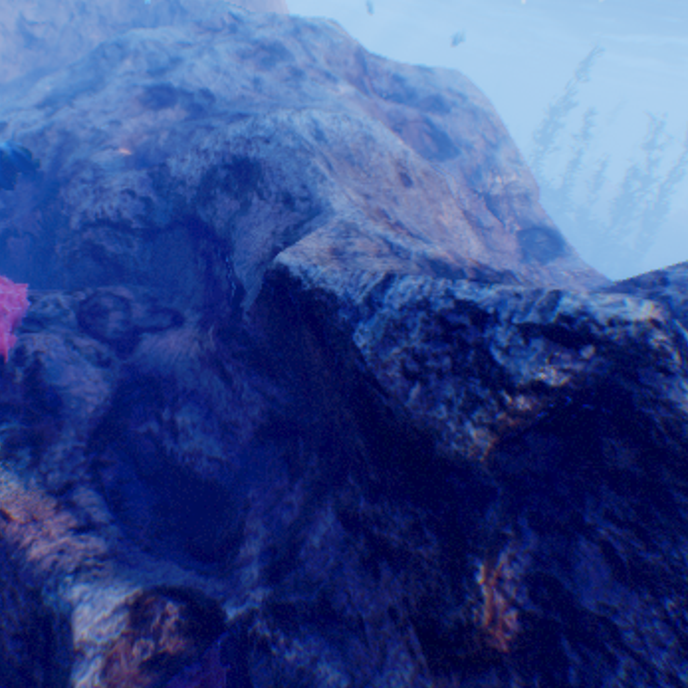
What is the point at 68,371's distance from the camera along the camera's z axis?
5.11 meters

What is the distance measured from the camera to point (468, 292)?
394 cm

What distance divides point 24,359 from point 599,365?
407 cm

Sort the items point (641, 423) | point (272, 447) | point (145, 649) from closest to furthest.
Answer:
point (641, 423) → point (145, 649) → point (272, 447)

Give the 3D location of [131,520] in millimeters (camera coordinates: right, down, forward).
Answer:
(-1591, 1281, 4755)

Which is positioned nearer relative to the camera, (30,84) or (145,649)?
(145,649)

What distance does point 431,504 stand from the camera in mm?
4096

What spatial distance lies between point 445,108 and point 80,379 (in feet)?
26.1

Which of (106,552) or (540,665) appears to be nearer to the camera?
(540,665)

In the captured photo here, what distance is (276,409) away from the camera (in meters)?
5.12

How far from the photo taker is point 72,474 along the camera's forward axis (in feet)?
15.0

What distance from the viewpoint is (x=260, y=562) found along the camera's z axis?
4413mm

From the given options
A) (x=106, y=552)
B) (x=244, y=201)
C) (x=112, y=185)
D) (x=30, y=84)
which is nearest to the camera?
(x=106, y=552)

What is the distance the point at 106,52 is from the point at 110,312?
256 inches

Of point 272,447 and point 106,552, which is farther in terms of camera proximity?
point 272,447

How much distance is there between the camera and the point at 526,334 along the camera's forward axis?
370 centimetres

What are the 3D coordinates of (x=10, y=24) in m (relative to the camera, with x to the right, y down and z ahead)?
(-6.96, -6.68, 11.55)

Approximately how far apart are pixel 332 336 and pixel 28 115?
755cm

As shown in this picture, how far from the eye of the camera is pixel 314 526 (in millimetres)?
4449

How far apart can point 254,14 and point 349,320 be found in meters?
9.17

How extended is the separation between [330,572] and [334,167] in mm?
3567

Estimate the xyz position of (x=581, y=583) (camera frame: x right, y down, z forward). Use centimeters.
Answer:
(120, 121, 384)

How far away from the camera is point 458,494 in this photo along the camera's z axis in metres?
4.07
